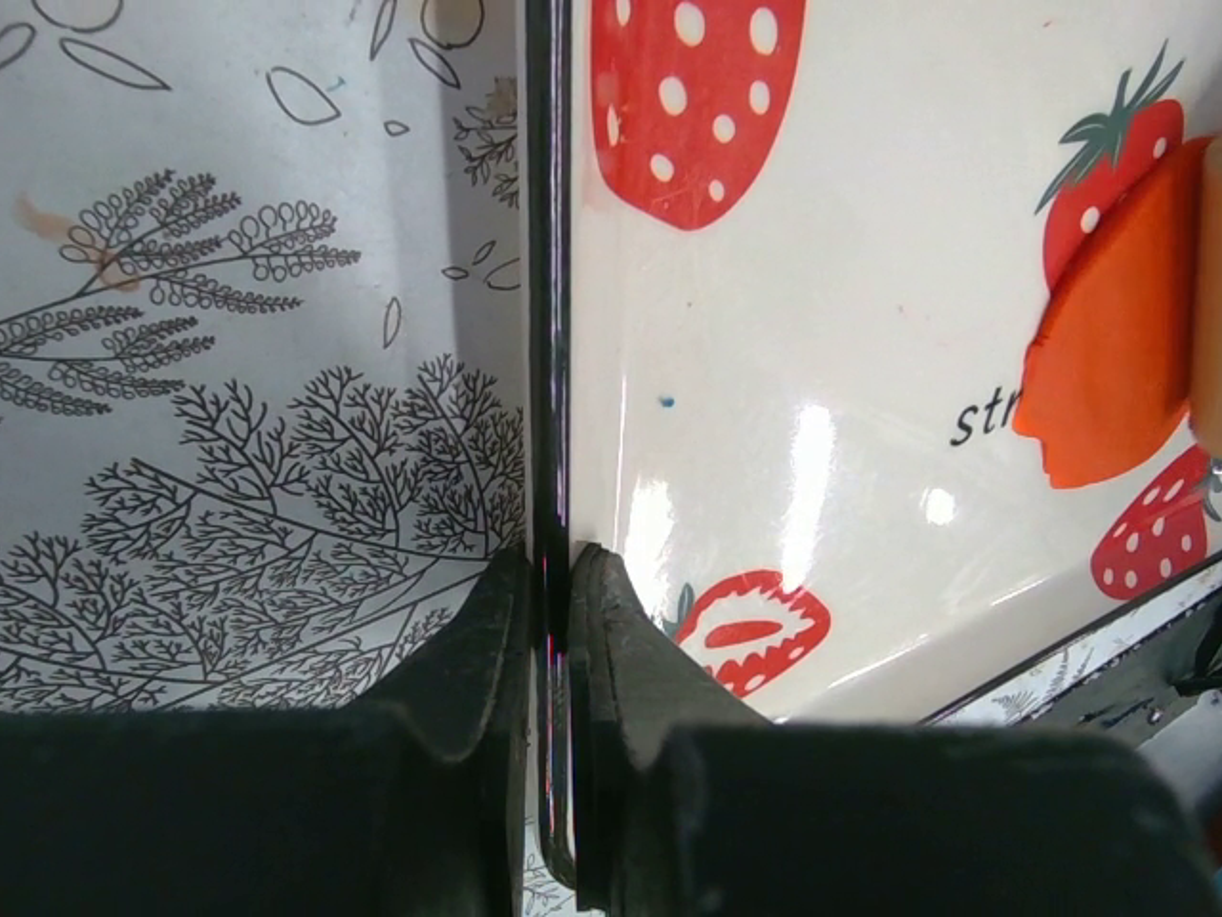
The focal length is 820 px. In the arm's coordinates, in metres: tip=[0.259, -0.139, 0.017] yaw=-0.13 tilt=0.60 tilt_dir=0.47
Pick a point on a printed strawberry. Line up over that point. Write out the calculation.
Printed strawberry: pixel (695, 58)
Where the gripper would land: (543, 550)
Gap right in the picture ~ 0.025 m
Gap up in the picture ~ 0.082 m
Picture right, in the arm's axes = (cos(yaw), sin(yaw)) = (cos(-0.13), sin(-0.13)) = (0.992, -0.130)
Picture up, in the arm's axes = (-sin(yaw), cos(yaw)) = (0.130, 0.992)
Move = gap right * picture right + gap up * picture up = 0.025 * (0.992, -0.130) + 0.082 * (0.130, 0.992) = (0.035, 0.078) m
New position = tip + move = (0.259, -0.139) + (0.035, 0.078) = (0.294, -0.061) m
Length of the move = sqrt(0.035**2 + 0.078**2) = 0.085 m
Lined up before the move (within 0.02 m)? 0.085 >= 0.02, so no
